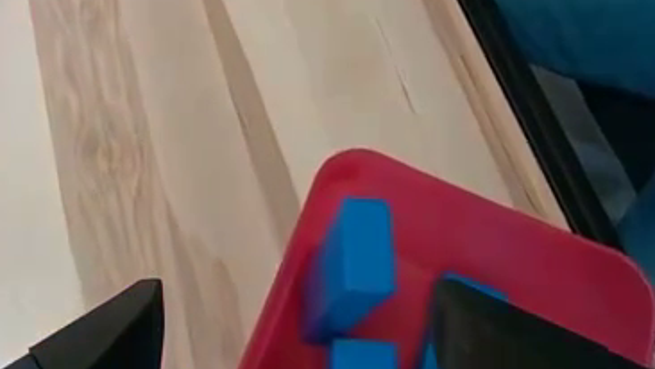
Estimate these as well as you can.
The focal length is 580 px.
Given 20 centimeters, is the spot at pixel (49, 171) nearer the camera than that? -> Nope.
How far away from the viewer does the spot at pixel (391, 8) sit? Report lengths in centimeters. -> The spot at pixel (391, 8) sits about 33.6 centimeters away.
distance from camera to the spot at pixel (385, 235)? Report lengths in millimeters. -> About 175 millimeters.
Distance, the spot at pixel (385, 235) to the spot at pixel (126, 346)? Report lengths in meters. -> They're about 0.107 meters apart.
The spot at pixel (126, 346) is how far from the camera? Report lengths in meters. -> Maybe 0.077 meters.
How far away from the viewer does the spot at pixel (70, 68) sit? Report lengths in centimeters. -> 27.8 centimeters, roughly.
